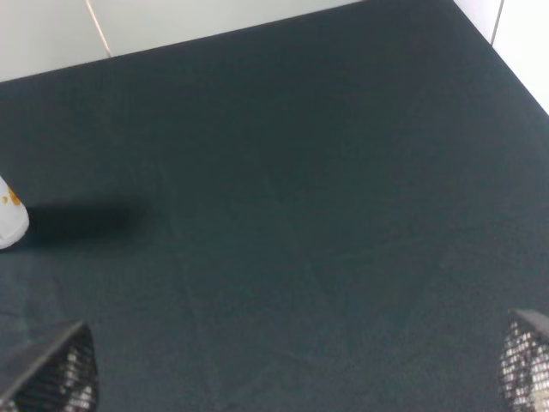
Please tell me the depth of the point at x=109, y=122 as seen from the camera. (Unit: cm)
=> About 56 centimetres.
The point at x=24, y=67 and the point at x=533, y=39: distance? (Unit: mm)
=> That's roughly 553 millimetres.
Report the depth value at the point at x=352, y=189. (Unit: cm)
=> Roughly 46 centimetres from the viewpoint.
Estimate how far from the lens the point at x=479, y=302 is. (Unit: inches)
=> Looks like 15 inches.
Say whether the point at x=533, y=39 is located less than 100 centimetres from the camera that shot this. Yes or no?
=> Yes
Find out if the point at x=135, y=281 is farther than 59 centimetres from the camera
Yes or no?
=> No
